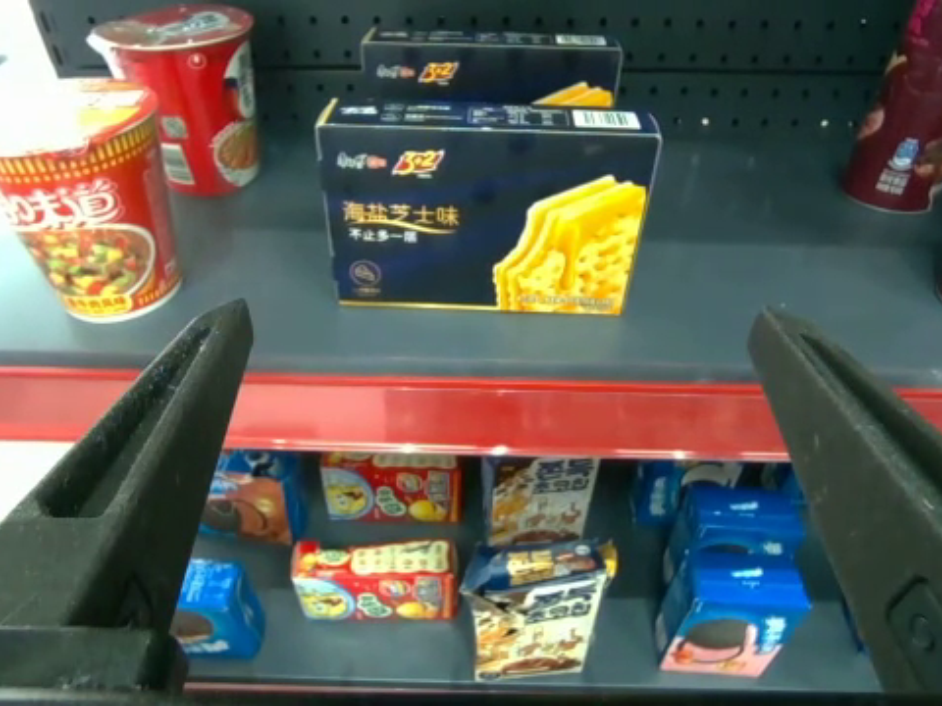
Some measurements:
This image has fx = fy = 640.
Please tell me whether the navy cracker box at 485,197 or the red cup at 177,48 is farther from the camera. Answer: red cup
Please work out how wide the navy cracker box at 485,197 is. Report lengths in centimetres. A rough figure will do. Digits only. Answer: 10
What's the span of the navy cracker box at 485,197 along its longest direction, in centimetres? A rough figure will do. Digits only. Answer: 15
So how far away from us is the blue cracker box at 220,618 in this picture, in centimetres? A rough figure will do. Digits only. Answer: 56
